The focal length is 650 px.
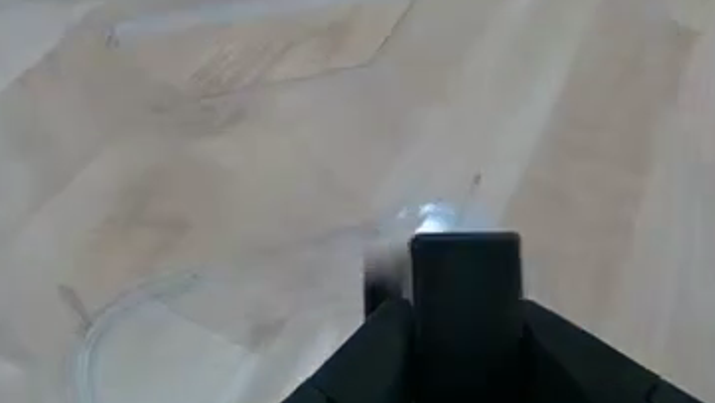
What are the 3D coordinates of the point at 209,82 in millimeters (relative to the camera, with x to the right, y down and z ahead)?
(-59, -48, 264)

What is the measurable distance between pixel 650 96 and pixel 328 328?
7.23 inches

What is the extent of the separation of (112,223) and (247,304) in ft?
0.184

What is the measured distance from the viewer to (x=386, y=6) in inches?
11.78

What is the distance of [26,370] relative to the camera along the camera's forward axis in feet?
0.641

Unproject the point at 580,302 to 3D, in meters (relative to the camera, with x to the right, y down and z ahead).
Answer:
(0.079, 0.036, 0.224)

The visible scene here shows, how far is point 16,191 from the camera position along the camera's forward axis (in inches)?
8.99

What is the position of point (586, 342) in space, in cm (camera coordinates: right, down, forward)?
(3.1, 1.9, 8.5)

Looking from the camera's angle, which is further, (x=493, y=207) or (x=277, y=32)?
(x=277, y=32)

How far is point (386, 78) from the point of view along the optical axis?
27.4 cm

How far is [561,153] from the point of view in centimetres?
26.1

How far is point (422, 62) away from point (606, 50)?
92mm

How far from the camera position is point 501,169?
25.3 centimetres

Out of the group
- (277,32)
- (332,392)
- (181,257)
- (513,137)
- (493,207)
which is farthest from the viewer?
(277,32)

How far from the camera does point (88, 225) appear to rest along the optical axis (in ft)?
0.735

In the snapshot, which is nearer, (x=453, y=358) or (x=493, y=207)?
(x=453, y=358)

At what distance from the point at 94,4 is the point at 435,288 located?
24.8 cm

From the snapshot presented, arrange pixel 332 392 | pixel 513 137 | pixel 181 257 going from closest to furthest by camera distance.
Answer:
pixel 332 392
pixel 181 257
pixel 513 137

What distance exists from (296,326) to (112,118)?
0.360 ft

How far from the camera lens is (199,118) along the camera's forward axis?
25.3cm

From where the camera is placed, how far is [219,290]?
21.5cm

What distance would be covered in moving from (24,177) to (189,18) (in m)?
0.097

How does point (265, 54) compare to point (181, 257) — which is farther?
point (265, 54)
